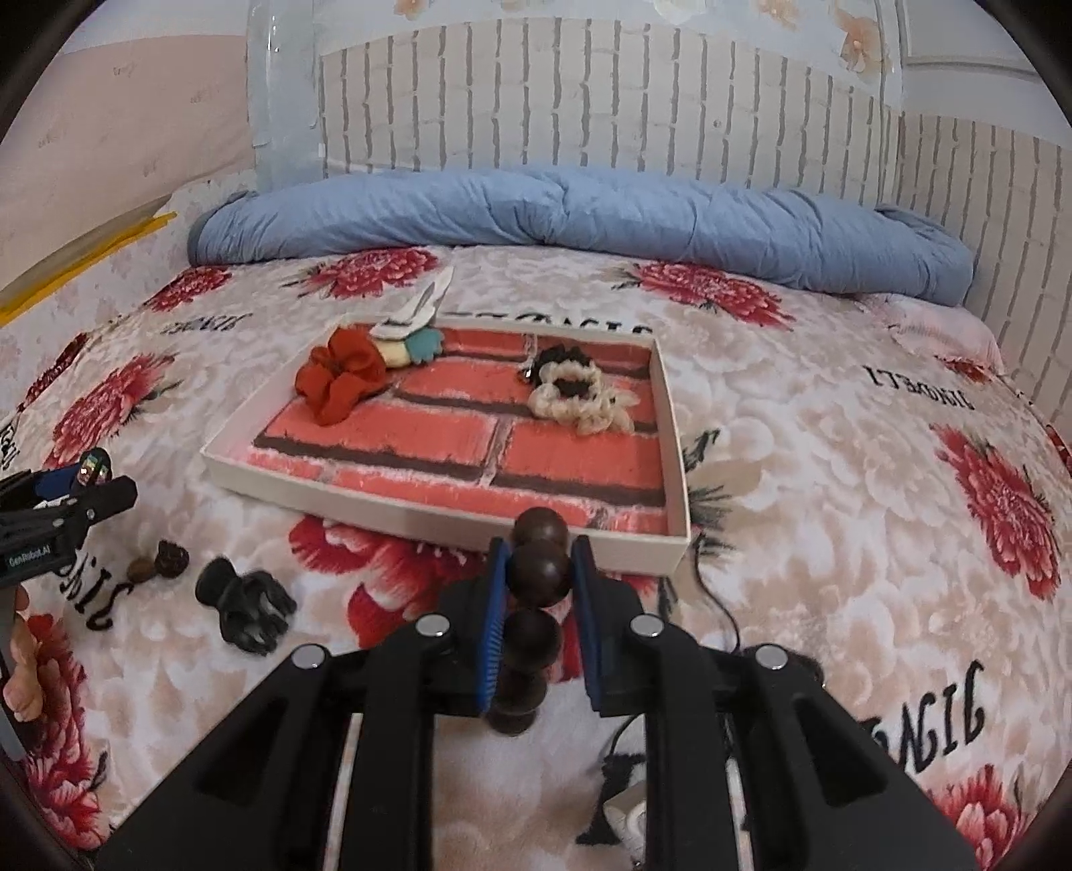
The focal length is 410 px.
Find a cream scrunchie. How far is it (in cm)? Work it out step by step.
Position in the image: (601, 413)
Edge pixels: (541, 382), (630, 417)
Apparent size = sqrt((630 - 541)**2 + (417 - 382)**2) = 96 px
Real size ~ 7.6 cm
Distance from the camera = focal length * real size / apparent size = 410 * 7.6 / 96 = 32.5 cm
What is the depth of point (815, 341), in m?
0.477
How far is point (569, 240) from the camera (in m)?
0.710
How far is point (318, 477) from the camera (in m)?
0.265
